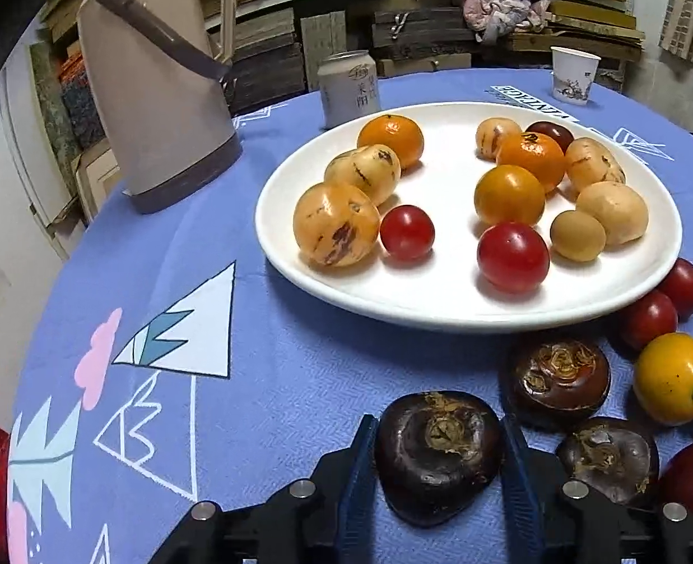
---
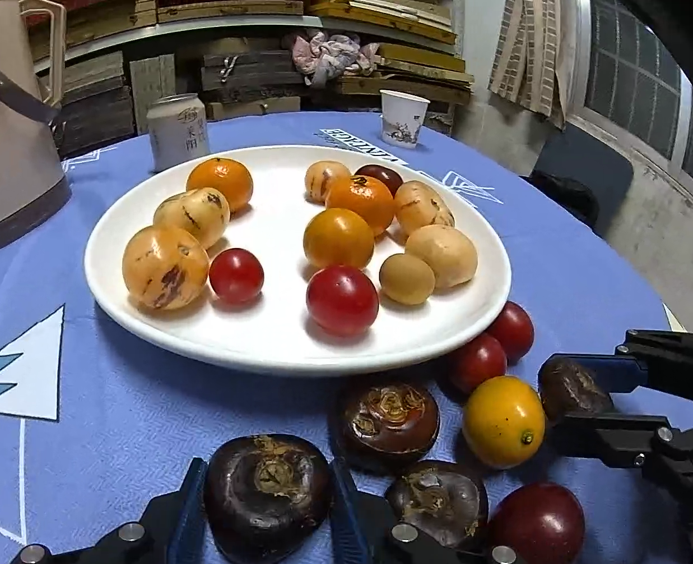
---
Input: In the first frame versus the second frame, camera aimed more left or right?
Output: Left
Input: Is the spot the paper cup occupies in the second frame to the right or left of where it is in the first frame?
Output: Left
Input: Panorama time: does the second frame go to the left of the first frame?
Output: No
